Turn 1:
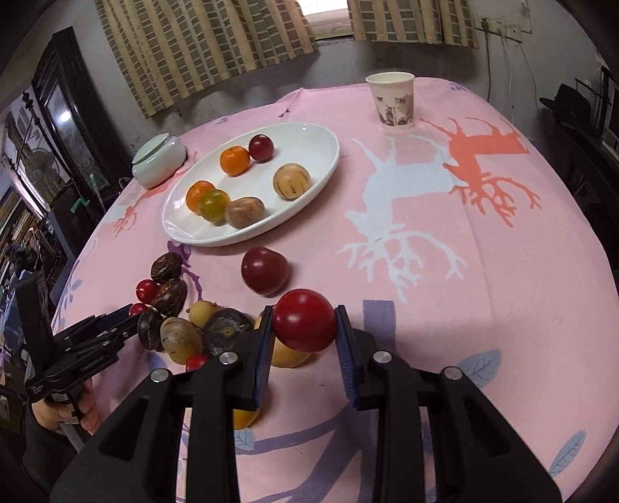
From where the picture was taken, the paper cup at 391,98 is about 26.2cm away.
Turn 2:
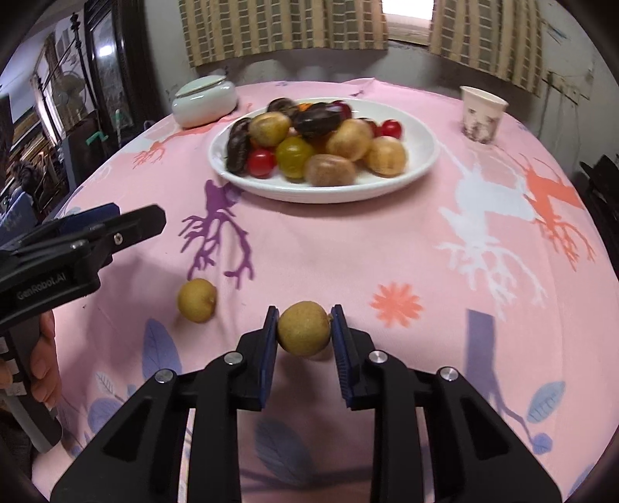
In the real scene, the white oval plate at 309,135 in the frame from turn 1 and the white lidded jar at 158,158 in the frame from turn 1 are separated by 32.9cm, point to point.
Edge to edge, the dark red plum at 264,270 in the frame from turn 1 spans 4.1cm.
